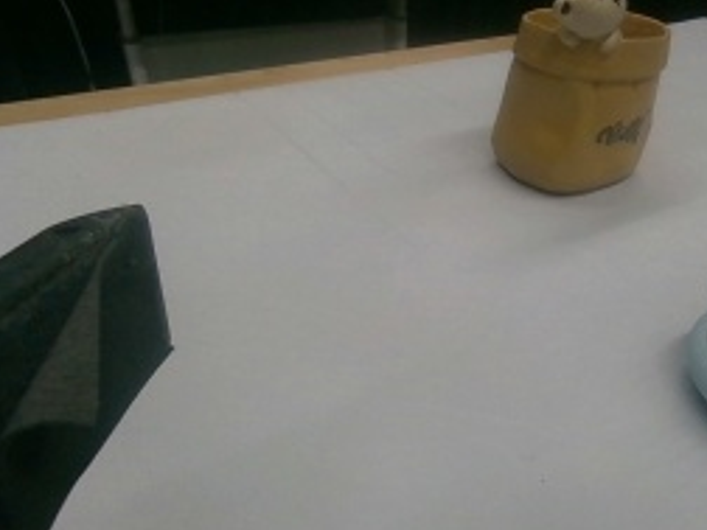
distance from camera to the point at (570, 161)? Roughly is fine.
29 centimeters
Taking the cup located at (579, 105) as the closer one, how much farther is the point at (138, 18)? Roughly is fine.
133 centimeters
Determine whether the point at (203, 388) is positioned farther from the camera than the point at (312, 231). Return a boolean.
False
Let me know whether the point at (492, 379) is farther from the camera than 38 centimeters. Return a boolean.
False
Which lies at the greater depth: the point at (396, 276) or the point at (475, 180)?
The point at (475, 180)
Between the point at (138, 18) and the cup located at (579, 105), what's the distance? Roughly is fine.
157 centimeters
